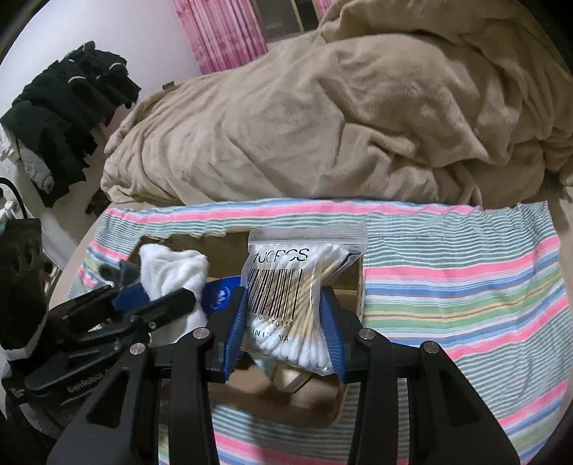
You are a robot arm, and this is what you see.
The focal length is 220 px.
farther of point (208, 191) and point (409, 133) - Point (208, 191).
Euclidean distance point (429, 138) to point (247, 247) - 23.1cm.
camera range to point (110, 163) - 52.7cm.
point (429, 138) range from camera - 19.2cm.
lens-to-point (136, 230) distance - 35.1cm.
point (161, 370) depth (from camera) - 6.2cm.
